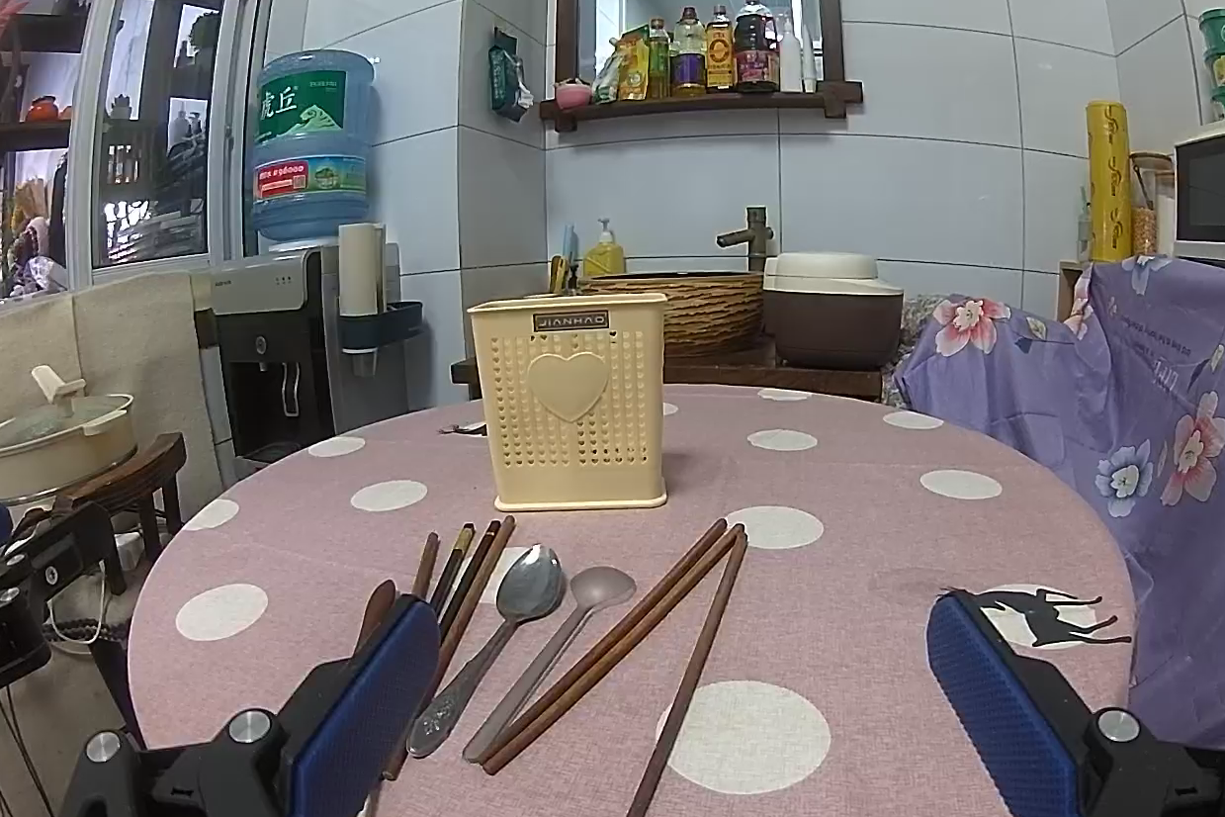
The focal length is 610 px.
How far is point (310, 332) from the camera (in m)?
0.924
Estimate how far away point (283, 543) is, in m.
0.381
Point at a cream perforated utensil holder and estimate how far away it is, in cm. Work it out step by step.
Pixel: (572, 372)
Opposite edges: (484, 404), (661, 399)
Size in pixels = sqrt((661 - 484)^2 + (404 - 399)^2) = 177 px
Physical size ≈ 12.9 cm
Depth = focal length * physical size / size in pixels = 610 * 12.9 / 177 = 44.5 cm
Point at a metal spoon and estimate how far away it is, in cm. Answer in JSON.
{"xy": [534, 587], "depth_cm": 31.6}
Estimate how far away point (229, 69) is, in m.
0.894
